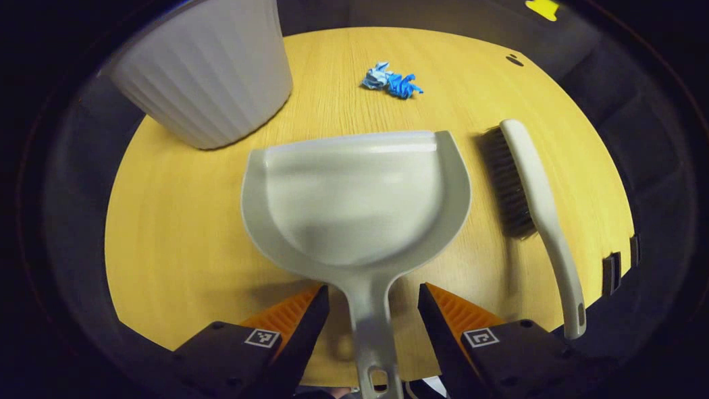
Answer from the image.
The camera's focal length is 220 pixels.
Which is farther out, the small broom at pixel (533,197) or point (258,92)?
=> Point (258,92)
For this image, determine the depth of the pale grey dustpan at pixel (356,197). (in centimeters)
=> 18.9cm
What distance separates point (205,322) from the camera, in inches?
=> 6.6in
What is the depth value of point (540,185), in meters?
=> 0.138m
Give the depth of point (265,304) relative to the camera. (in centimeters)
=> 17.2cm
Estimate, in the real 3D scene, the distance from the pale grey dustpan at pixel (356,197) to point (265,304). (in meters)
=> 0.145m
